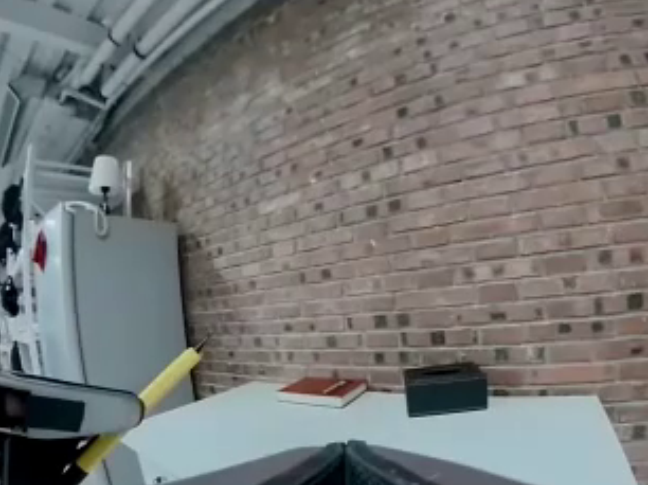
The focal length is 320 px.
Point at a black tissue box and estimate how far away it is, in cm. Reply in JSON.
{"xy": [439, 390], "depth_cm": 73.5}
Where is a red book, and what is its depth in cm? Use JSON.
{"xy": [312, 390], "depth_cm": 95.3}
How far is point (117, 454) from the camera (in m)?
0.93
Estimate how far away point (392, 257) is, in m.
0.95
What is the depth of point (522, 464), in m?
0.47
